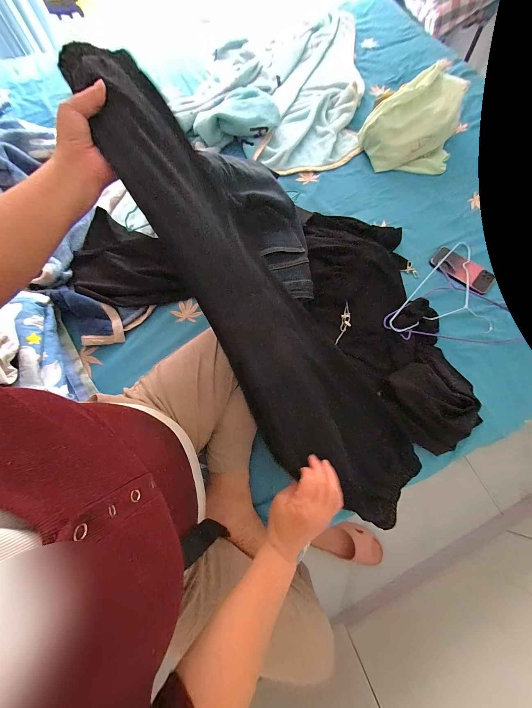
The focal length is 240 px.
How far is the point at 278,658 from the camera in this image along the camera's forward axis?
393 mm

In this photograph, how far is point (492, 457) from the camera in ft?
3.736

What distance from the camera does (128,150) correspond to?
35.0cm

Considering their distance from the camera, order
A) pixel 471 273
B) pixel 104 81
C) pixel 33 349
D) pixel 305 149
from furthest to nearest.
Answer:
pixel 305 149 → pixel 471 273 → pixel 33 349 → pixel 104 81

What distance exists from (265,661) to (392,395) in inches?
20.22

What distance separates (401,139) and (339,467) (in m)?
0.936

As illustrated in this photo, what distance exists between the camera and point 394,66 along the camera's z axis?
0.945m

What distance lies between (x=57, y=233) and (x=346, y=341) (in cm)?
55.2

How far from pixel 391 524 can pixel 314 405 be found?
0.254 meters

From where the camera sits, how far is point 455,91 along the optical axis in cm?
68.1

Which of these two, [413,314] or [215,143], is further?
[215,143]

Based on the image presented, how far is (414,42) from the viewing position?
0.941m

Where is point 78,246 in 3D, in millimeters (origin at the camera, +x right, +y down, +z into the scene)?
(-512, -295, 653)

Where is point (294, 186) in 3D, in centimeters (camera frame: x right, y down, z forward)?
(9.0, -53.0, 75.8)

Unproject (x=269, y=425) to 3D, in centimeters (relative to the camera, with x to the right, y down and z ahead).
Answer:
(0.8, 15.1, 50.7)

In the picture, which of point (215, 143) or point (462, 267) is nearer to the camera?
point (462, 267)

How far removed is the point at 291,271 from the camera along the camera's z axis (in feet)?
1.923

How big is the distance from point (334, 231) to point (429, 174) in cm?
42.0

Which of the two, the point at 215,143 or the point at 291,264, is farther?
the point at 215,143

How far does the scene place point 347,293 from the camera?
57.9 cm

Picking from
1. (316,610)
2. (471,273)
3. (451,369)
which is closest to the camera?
(316,610)

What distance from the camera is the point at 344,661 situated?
0.630 meters

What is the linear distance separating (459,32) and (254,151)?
175.1 cm
